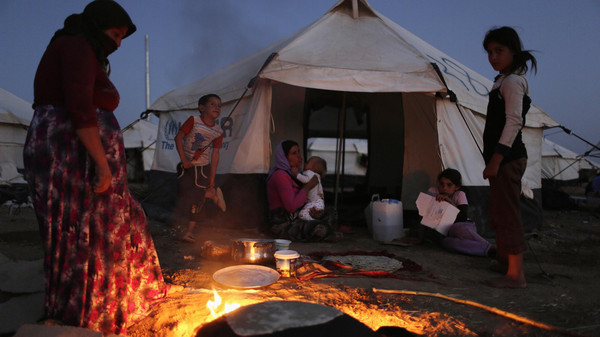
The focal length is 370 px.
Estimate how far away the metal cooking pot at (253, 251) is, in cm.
281.6
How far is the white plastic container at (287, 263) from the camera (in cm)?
260.5
